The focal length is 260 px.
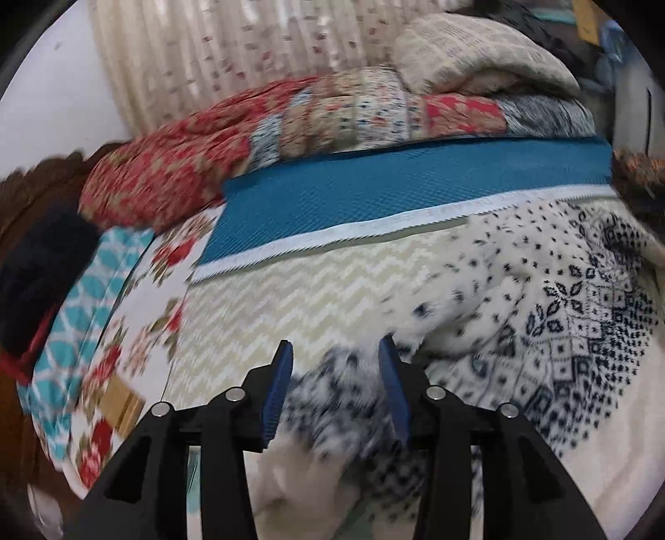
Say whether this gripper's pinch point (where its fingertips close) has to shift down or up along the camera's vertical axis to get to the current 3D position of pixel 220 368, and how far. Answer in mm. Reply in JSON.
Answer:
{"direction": "down", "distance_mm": 64}

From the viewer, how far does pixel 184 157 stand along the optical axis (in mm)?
595

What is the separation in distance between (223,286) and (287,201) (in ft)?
0.754

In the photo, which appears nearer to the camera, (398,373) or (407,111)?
(398,373)

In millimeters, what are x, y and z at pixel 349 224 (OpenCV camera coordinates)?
(24, -91, 393)

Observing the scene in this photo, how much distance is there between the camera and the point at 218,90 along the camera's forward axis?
85.8cm

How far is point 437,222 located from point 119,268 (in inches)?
29.20

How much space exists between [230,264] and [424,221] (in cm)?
32.4

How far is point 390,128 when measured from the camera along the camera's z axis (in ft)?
1.734

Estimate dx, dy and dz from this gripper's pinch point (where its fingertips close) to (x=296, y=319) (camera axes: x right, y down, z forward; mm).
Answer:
(-43, 6, 155)

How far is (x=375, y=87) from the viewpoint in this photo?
2.206ft

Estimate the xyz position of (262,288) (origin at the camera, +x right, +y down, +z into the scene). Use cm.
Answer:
(-9.8, 0.7, 34.1)

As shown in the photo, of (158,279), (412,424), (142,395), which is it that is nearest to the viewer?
(412,424)

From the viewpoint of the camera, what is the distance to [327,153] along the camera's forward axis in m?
0.583

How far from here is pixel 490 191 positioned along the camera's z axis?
0.367 meters

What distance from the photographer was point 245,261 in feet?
1.332

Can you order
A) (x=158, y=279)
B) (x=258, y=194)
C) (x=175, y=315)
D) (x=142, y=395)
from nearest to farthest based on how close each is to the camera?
(x=142, y=395) < (x=175, y=315) < (x=158, y=279) < (x=258, y=194)

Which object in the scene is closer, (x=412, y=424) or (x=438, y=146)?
(x=412, y=424)

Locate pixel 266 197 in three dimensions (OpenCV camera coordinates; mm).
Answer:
(-154, -194, 545)

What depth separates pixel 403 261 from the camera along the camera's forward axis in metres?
0.316

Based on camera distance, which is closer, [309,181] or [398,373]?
[398,373]

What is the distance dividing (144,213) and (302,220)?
0.527 metres

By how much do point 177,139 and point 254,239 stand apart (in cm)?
67.6

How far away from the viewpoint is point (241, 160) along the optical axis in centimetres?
57.2

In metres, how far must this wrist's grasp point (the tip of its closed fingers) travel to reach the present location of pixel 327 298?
0.169

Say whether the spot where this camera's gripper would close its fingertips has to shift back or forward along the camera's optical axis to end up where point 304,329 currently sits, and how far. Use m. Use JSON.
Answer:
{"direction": "forward", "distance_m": 0.143}

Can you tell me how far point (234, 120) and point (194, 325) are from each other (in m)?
0.800
